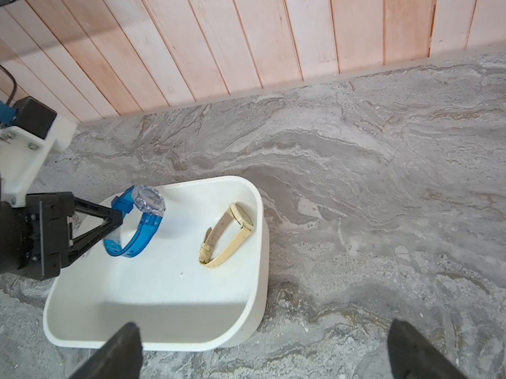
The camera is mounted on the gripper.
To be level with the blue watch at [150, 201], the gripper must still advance 8.7 inches.
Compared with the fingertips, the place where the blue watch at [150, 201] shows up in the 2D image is higher.
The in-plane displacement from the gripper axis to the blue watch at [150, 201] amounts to 5.4 inches to the left and 3.4 inches down.
